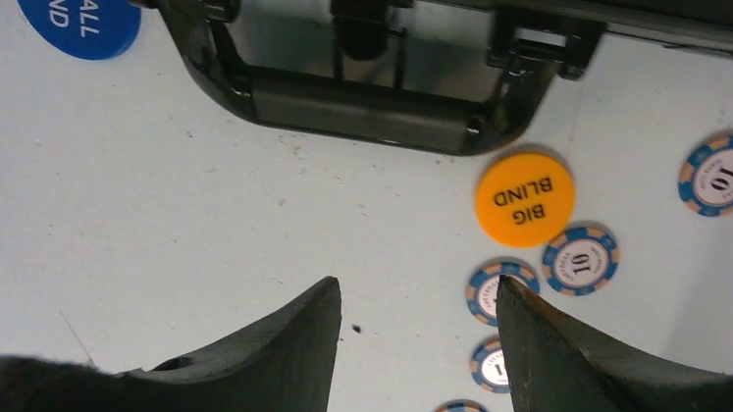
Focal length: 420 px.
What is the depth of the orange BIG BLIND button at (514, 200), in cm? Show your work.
Actual span ≈ 4.9 cm
Edge pixels: (475, 200), (574, 200)
Span in pixels = 574 − 475 = 99 px
Depth = focal length × actual span / span in pixels = 420 × 4.9 / 99 = 20.8 cm
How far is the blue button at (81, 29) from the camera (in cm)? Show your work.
Actual span ≈ 4.3 cm
Edge pixels: (36, 29), (137, 29)
Span in pixels = 137 − 36 = 101 px
Depth = focal length × actual span / span in pixels = 420 × 4.3 / 101 = 17.9 cm
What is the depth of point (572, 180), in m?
0.21
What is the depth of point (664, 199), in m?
0.21
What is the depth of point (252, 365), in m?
0.07
